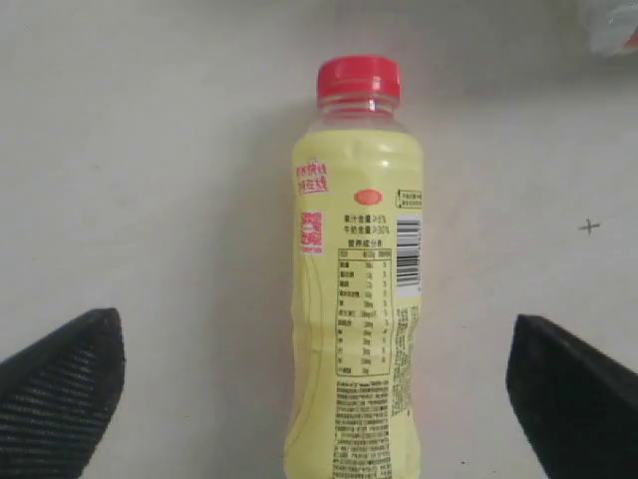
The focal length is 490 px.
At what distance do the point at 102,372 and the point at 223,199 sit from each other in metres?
0.184

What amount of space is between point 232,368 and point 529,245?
0.578 ft

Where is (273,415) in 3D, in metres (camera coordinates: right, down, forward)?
(-0.025, 0.112, 0.278)

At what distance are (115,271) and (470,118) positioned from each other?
224mm

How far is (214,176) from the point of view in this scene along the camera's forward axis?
11.34 inches

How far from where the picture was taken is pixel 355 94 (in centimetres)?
22.1

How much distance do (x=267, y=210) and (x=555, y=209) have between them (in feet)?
0.502

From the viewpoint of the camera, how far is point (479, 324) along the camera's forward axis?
0.848ft

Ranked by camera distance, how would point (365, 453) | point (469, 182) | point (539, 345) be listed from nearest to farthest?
1. point (539, 345)
2. point (365, 453)
3. point (469, 182)

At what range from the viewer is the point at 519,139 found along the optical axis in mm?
257

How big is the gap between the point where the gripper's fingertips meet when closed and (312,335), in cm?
9.6

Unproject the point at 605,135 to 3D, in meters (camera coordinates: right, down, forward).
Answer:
(0.145, -0.041, 0.249)

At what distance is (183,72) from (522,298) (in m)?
0.229

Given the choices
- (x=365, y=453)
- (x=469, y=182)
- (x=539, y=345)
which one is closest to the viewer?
(x=539, y=345)

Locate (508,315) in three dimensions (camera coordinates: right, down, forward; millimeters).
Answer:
(99, 51, 256)

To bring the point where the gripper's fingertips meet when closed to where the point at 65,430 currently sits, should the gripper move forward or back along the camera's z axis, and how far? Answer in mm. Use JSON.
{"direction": "back", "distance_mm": 25}

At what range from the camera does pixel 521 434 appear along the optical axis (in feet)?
0.834

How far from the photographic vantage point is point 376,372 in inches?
8.20

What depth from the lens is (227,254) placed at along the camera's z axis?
0.936 feet

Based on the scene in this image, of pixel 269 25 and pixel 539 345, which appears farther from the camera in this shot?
pixel 269 25

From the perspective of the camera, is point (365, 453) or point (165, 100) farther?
point (165, 100)

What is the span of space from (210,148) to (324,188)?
10.4 centimetres

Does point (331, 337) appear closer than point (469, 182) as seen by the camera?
Yes

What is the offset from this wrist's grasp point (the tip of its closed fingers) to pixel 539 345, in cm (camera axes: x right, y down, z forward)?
(4.6, -0.4, -1.4)

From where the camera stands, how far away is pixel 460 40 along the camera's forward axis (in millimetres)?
265

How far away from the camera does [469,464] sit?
25.9cm

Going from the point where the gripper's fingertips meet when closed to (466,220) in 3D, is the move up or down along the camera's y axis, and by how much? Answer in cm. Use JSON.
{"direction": "up", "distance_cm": 3.0}
